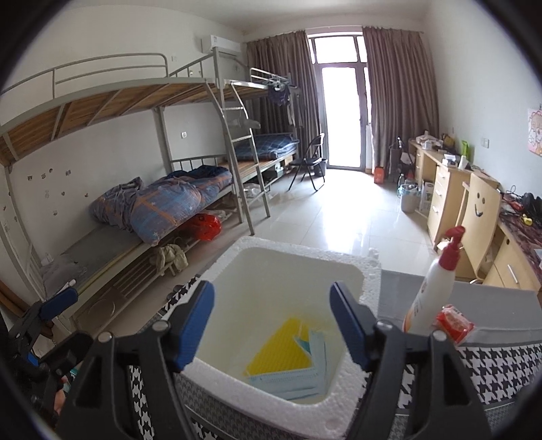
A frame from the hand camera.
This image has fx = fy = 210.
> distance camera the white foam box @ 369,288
around 0.17 metres
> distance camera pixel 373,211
around 2.20 metres
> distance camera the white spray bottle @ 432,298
around 0.20 metres
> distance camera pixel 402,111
around 2.42 metres
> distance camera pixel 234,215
around 2.38 metres
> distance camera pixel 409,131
around 2.55 metres
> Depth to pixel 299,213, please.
around 2.31 metres
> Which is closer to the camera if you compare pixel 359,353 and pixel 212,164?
pixel 359,353
